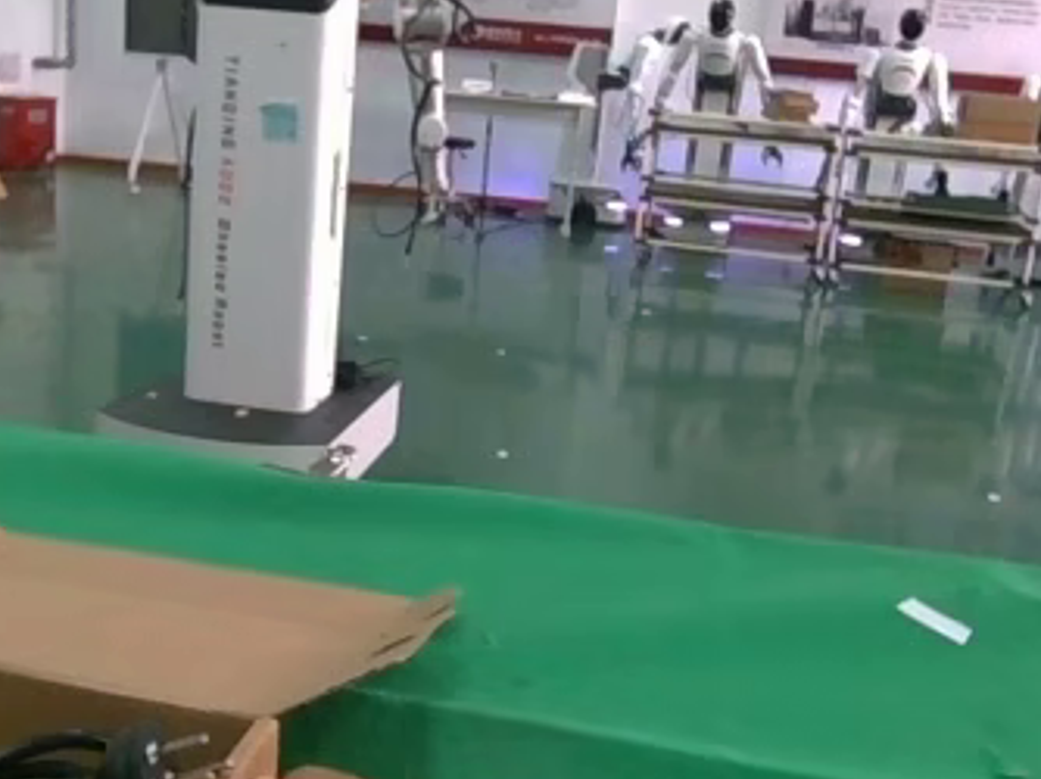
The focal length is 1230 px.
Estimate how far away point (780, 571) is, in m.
0.708
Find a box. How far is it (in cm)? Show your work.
Location: (992, 116)
Edge pixels: (960, 113), (1040, 124)
Apparent size = √((1040 - 960)² + (124 - 113)²) = 81 px
Physical size ≈ 35.6 cm
Distance = focal length · physical size / apparent size = 1230 · 35.6 / 81 = 540.6 cm
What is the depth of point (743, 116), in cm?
590.0
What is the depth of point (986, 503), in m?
3.198
